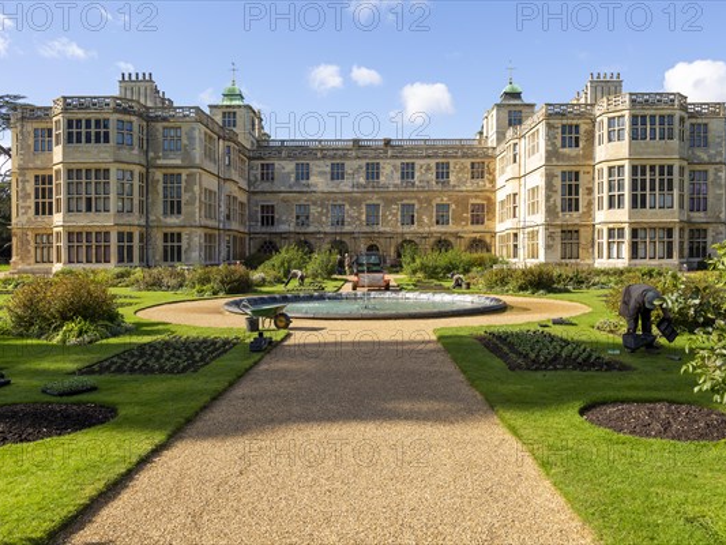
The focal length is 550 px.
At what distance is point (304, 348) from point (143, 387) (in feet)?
12.8

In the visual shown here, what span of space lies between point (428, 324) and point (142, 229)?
23.2 meters

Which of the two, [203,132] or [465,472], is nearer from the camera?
[465,472]

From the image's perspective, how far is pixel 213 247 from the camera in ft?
119

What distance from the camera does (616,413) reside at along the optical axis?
6837mm

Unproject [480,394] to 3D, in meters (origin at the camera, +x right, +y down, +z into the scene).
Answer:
(1.70, 1.77, 7.96)

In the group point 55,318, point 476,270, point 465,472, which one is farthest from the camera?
point 476,270

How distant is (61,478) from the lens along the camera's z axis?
507 centimetres

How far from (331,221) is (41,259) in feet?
66.5

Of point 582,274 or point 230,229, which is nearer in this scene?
point 582,274

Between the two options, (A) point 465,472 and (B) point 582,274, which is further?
(B) point 582,274

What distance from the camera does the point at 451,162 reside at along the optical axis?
4377 cm

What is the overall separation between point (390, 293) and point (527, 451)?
16354 millimetres

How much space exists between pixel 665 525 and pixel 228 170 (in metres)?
37.6

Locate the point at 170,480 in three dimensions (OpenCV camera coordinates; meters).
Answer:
(-1.77, 1.92, 5.15)

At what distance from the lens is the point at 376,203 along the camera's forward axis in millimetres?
44361

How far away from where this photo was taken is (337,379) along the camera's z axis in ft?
29.4

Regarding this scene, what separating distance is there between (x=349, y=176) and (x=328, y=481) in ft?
133

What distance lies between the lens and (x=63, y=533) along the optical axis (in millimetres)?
4217

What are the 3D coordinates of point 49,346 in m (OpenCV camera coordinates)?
(-6.61, 1.57, 11.83)

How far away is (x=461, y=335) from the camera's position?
42.1 feet

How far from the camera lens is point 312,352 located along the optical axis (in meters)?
11.2

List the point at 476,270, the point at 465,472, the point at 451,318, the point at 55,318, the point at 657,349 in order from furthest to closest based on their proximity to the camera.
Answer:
the point at 476,270 → the point at 451,318 → the point at 55,318 → the point at 657,349 → the point at 465,472
